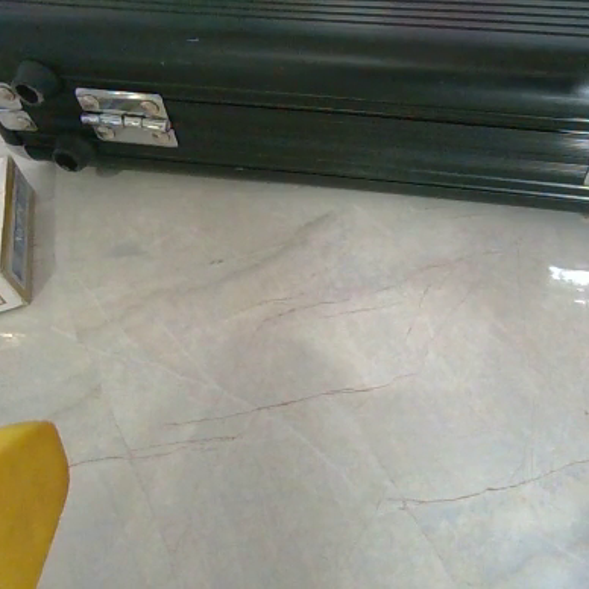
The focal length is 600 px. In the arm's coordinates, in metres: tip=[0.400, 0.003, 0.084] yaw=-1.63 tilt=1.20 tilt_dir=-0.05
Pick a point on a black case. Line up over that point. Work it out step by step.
Black case: pixel (542, 34)
Spot straight below the gripper: (368, 566)
Offset right in the image ≈ 0.057 m
Offset up in the image ≈ 0.125 m
Image right, in the arm's axes = (cos(yaw), sin(yaw)) = (cos(-1.63), sin(-1.63)) = (-0.059, -0.998)
Image up, in the arm's axes = (-sin(yaw), cos(yaw)) = (0.998, -0.059)
Move = offset right × image right + offset up × image up = 0.057 × (-0.059, -0.998) + 0.125 × (0.998, -0.059) = (0.121, -0.064) m
Target = tip + move = (0.400, 0.003) + (0.121, -0.064) = (0.521, -0.061) m
Distance to move = √(0.121² + (-0.064)²) = 0.137 m
Already lined up (within 0.02 m)? 0.137 ≥ 0.02, so no
